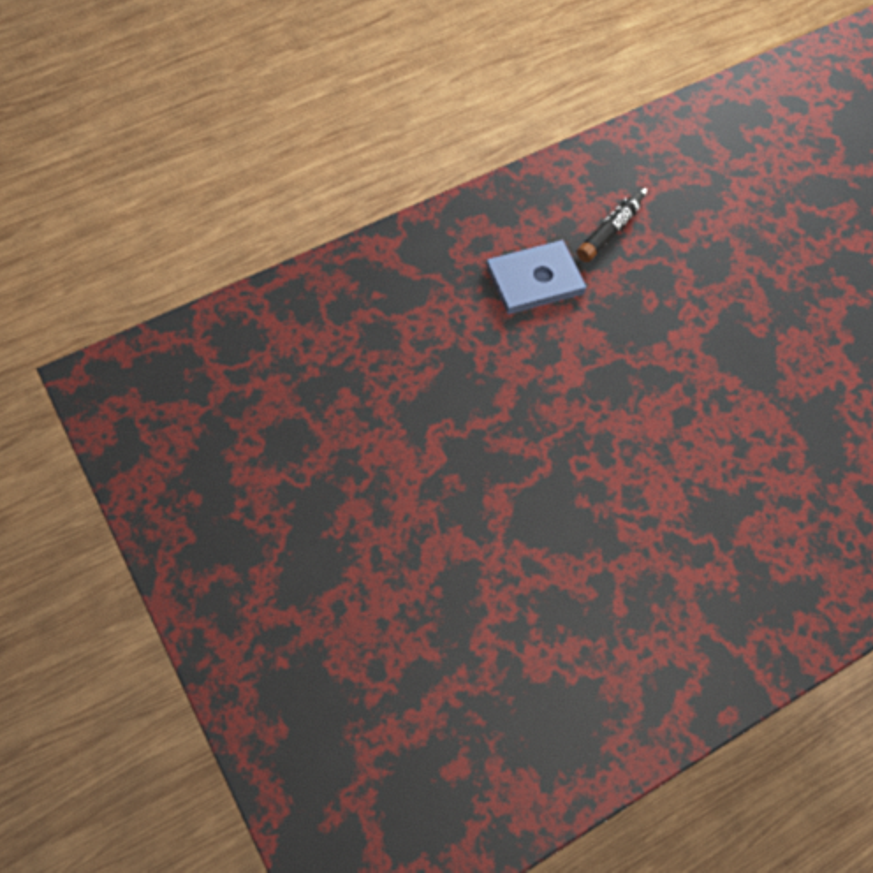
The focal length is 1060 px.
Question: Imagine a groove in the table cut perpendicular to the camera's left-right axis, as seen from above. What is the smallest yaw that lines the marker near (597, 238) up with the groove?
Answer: 35 deg

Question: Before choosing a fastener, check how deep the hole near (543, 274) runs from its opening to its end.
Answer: 11 mm

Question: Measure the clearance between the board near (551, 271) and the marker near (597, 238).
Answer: 9 mm

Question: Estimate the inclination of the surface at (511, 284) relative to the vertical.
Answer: 89 deg

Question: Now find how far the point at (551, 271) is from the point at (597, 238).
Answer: 63 mm

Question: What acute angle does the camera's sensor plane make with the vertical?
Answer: 62 deg

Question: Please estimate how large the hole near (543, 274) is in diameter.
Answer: 21 mm

